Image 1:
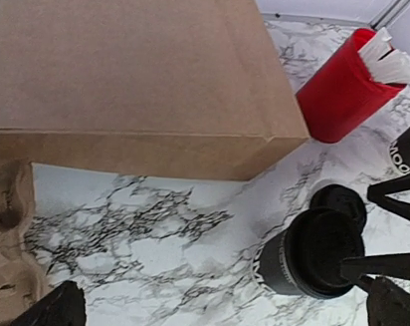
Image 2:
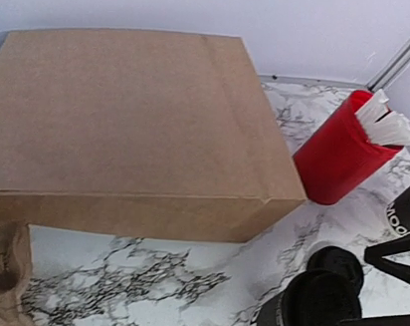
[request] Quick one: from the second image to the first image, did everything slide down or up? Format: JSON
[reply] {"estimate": "up"}
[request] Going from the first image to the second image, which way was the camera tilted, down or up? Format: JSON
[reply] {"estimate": "up"}
